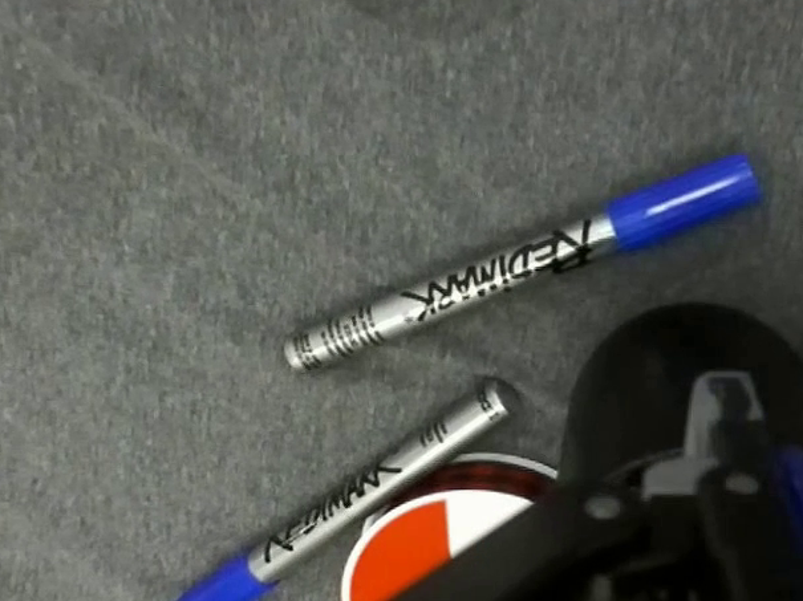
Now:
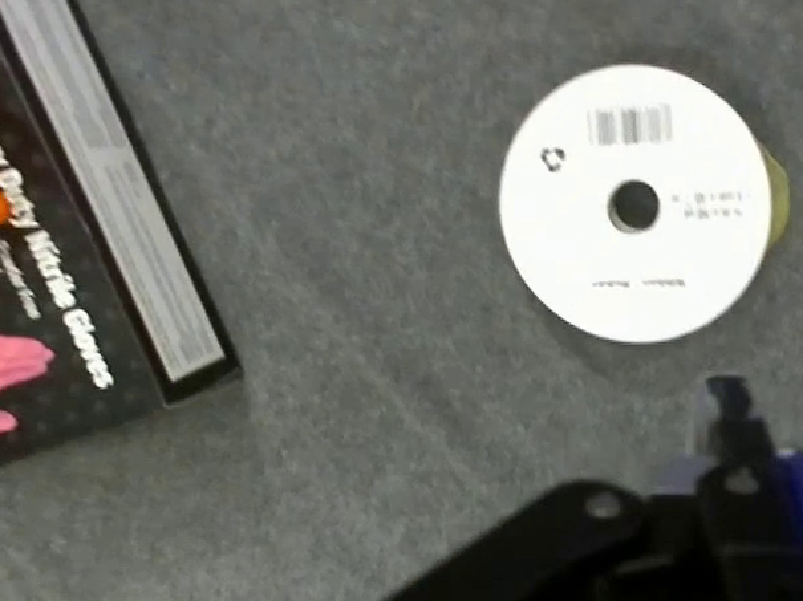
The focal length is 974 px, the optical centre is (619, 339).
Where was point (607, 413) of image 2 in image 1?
[398, 73]
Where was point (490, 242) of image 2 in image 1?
out of view
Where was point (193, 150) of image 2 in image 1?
out of view
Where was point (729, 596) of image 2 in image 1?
on the gripper
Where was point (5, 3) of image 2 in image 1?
out of view
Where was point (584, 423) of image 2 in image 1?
[371, 93]
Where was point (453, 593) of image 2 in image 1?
on the gripper
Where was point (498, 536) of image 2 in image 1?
on the gripper
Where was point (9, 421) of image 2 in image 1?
out of view
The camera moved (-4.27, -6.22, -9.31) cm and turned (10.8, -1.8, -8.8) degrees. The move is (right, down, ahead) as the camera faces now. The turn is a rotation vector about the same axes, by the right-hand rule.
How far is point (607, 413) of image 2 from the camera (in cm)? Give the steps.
Match in image 1: (398, 73)
Lens distortion: small
Without the rotation = (398, 73) rotated by (-10.8, 1.8, 8.8) degrees = (465, 236)
Disparity in y = 236 − 413 = -177 px
Pixels from centre = 236 − 339 = -103 px
Depth = (focal length × move down − pixels from centre × move ahead) / disparity = (974 × (-6.22) − (-103) × (-9.31)) / (-177) = (-6058.28 − 958.93) / (-177) = -7017.21 / (-177) = 39.6 cm
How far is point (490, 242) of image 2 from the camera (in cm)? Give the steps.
Match in image 1: out of view, so can't triangulate
Depth by eye ≈ 38.6 cm
